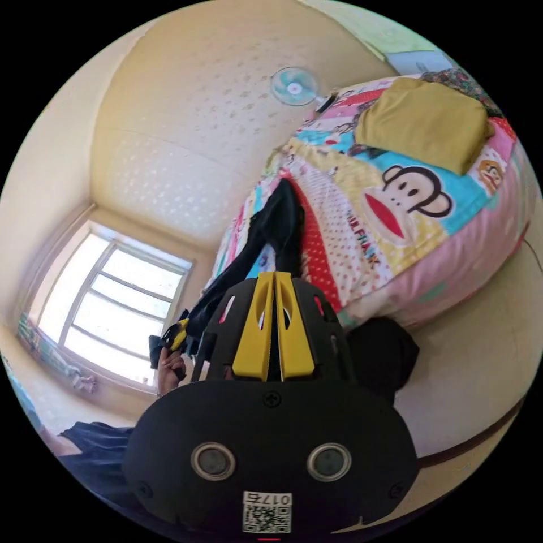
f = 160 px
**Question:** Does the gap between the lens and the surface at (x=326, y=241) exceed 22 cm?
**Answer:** Yes.

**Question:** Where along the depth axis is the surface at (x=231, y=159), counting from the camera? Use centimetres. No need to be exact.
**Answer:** Approximately 142 cm.

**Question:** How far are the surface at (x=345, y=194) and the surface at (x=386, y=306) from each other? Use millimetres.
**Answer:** Approximately 318 mm.

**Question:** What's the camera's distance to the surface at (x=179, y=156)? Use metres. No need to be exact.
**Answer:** Approximately 1.32 m.

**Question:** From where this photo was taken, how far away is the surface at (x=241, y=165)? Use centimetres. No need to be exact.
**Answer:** Approximately 148 cm.

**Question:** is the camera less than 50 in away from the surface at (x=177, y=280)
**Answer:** No.

